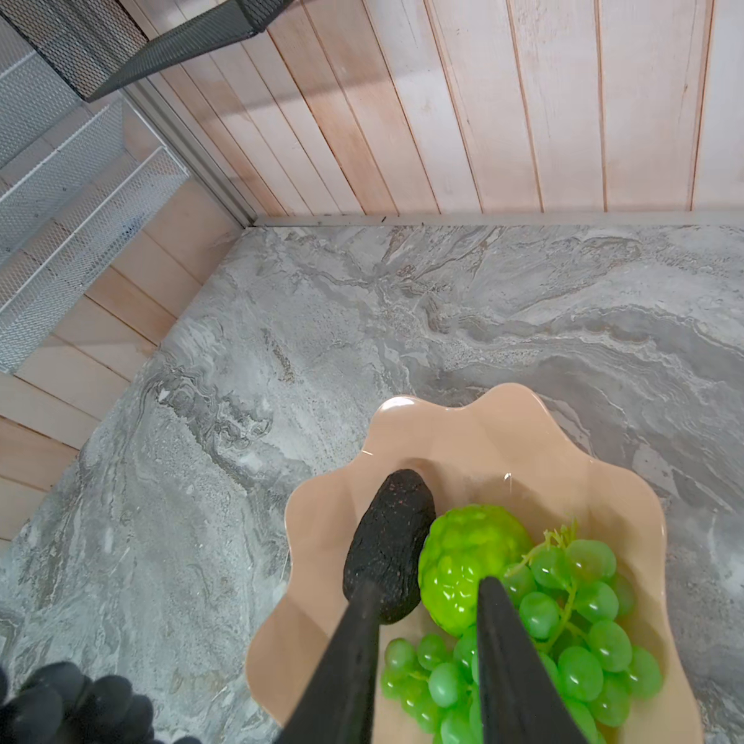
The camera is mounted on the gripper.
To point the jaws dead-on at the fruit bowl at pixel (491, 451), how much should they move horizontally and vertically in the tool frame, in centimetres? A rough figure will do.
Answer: The in-plane displacement from the gripper axis to the fruit bowl at pixel (491, 451) amounts to 5 centimetres to the right and 10 centimetres down.
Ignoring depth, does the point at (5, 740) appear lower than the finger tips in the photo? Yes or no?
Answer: Yes.
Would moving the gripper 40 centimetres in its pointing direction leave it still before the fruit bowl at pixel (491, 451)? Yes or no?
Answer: no
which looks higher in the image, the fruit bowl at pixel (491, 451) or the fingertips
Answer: The fruit bowl at pixel (491, 451) is higher in the image.
